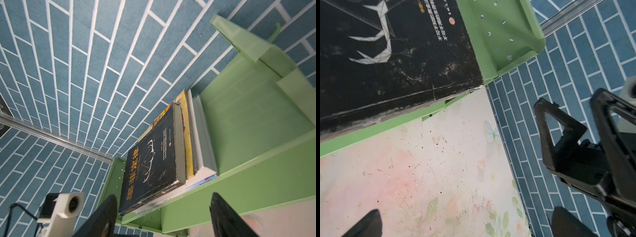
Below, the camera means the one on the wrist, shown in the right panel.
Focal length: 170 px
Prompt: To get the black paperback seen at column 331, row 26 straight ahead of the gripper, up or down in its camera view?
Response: Up.

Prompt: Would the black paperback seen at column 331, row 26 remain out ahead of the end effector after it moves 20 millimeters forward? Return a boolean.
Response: True

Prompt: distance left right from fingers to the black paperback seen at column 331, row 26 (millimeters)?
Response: Left by 71 millimeters.

